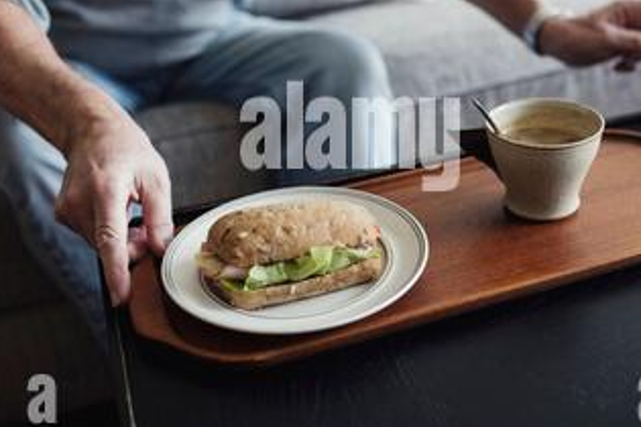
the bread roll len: 13 centimetres
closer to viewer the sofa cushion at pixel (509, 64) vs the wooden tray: The wooden tray
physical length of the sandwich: 13 centimetres
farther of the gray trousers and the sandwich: The gray trousers
